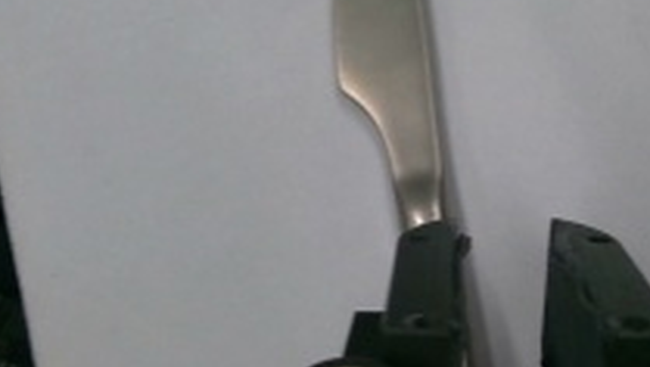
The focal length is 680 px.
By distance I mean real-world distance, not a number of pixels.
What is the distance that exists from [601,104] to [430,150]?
3.7 cm

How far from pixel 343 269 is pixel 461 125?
3.9 cm

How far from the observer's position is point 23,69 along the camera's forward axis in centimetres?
18.0

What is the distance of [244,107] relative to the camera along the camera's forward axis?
0.16 metres

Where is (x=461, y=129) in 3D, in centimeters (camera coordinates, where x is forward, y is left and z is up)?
(14.3, -2.9, 1.2)

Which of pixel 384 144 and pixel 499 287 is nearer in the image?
pixel 499 287

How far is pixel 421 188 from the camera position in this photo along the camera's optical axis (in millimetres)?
138

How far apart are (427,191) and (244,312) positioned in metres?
0.04

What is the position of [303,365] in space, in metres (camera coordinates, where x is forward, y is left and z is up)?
(0.134, 0.004, -0.036)

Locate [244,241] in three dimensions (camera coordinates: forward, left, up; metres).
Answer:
(0.147, 0.016, -0.012)

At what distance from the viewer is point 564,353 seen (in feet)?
0.27

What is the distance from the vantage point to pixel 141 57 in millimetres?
172

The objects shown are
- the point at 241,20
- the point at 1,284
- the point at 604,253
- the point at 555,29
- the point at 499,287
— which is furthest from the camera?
the point at 1,284

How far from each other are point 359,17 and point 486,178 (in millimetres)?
48

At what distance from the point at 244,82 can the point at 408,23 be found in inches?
1.57

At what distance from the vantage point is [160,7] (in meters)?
0.17

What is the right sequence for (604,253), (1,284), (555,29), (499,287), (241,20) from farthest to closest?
(1,284)
(241,20)
(555,29)
(499,287)
(604,253)

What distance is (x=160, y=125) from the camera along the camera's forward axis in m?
0.16

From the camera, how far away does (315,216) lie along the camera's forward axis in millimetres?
145

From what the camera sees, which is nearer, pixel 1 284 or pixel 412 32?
pixel 412 32

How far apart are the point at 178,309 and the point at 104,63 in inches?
2.57

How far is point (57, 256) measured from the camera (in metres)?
0.16
